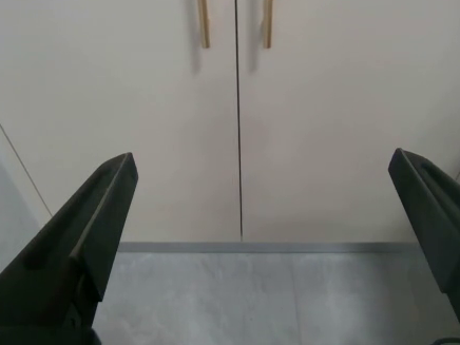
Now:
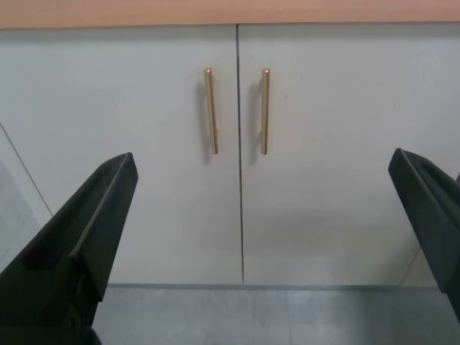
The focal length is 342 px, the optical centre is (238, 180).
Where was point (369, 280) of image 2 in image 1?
[387, 236]
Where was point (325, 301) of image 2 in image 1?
[335, 264]
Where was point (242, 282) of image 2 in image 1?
[240, 239]
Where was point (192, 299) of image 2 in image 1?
[184, 263]
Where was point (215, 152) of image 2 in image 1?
[207, 48]
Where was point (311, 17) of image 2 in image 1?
out of view
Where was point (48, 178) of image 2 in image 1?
[5, 94]
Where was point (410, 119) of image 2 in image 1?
[450, 2]
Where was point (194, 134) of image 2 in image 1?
[180, 25]
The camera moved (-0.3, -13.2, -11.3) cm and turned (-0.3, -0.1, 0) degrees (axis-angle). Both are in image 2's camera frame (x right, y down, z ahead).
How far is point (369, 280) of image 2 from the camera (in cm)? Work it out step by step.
Same point in image 1: (387, 236)
Lens distortion: small
Corrected for the turn = (387, 236) rotated by (0.3, 0.1, 0) degrees = (388, 234)
Parallax in y = 234 − 280 = -46 px
Pixels from centre = 234 − 180 = 54 px
Depth = (focal length × move down − pixels from centre × move ahead) ÷ parallax = (342 × (-13.2) − 54 × (-11.3)) ÷ (-46) = (-4514.4 − (-610.2)) ÷ (-46) = -3904.2 ÷ (-46) = 84.9 cm
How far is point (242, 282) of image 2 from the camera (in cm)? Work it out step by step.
Same point in image 1: (240, 239)
Lens distortion: small
Corrected for the turn = (240, 239) rotated by (0.3, 0.1, 0) degrees = (241, 237)
Parallax in y = 237 − 282 = -45 px
Pixels from centre = 237 − 180 = 57 px
Depth = (focal length × move down − pixels from centre × move ahead) ÷ parallax = (342 × (-13.2) − 57 × (-11.3)) ÷ (-45) = (-4514.4 − (-644.1)) ÷ (-45) = -3870.3 ÷ (-45) = 86.0 cm
